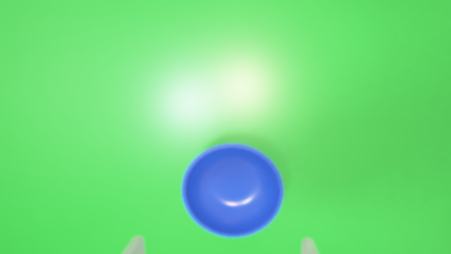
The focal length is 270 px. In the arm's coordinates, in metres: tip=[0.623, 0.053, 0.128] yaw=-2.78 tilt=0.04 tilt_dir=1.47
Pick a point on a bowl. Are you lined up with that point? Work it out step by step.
Bowl: pixel (232, 191)
Going straight down, the gripper lands at: (231, 181)
Gap right in the picture ≈ 0.001 m
Gap up in the picture ≈ -0.009 m
Picture right, in the arm's axes = (cos(yaw), sin(yaw)) = (cos(-2.78), sin(-2.78)) = (-0.935, -0.354)
Picture up, in the arm's axes = (-sin(yaw), cos(yaw)) = (0.354, -0.935)
Move = gap right × picture right + gap up × picture up = 0.001 × (-0.935, -0.354) + (-0.009) × (0.354, -0.935) = (-0.004, 0.008) m
Goal = tip + move = (0.623, 0.053) + (-0.004, 0.008) = (0.619, 0.061) m
Length of the move = √((-0.004)² + 0.008²) = 0.009 m
Lined up (within 0.02 m)? 0.009 < 0.02, so yes
